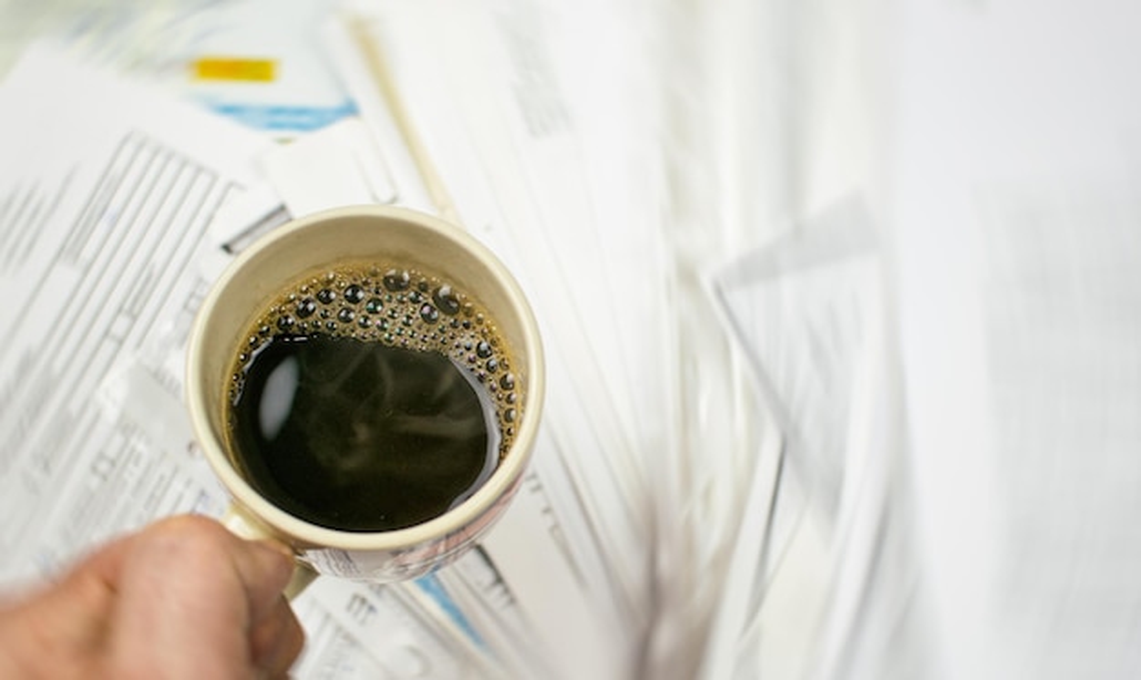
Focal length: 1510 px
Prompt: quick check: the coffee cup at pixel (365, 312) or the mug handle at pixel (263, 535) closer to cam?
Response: mug handle

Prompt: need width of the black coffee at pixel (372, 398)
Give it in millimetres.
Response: 74

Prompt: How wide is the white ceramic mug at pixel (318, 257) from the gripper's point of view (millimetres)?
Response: 83

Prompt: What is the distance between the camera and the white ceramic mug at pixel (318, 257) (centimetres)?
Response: 37.8

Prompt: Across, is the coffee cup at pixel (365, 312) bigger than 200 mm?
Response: nope

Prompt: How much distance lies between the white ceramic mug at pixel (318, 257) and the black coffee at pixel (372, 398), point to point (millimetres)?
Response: 42

